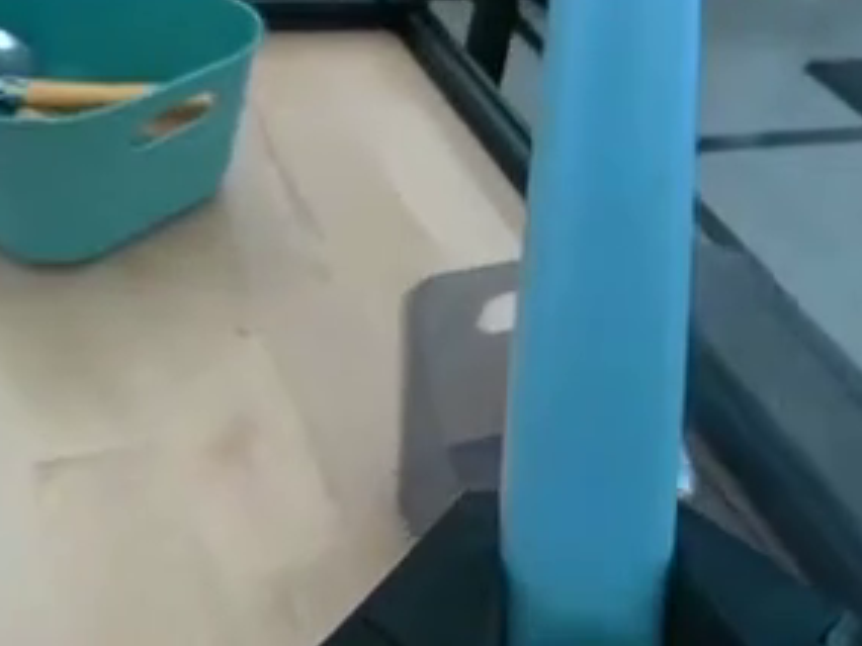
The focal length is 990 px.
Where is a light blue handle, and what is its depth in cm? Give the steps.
Position in the image: (611, 198)
Edge pixels: (526, 245), (690, 257)
Apparent size = √((690 - 526)² + (257 - 245)²) = 164 px
Actual size ≈ 1.4 cm
Depth = focal length · actual size / apparent size = 990 · 1.4 / 164 = 8.5 cm
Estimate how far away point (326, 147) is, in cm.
51.2
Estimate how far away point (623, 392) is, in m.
0.082
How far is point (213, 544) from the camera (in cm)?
32.3
